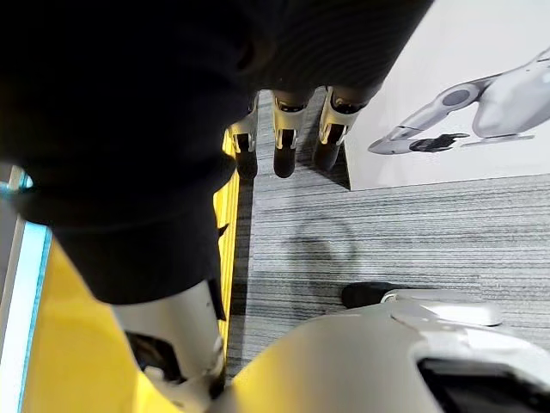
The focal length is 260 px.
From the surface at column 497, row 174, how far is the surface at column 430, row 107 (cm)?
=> 27.9 cm
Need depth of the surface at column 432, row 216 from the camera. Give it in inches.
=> 20.3 in
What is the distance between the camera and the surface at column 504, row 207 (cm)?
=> 47.4 cm
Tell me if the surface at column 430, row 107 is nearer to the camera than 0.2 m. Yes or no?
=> No
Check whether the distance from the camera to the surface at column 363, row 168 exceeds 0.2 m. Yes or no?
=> Yes
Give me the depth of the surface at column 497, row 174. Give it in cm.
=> 46.2 cm
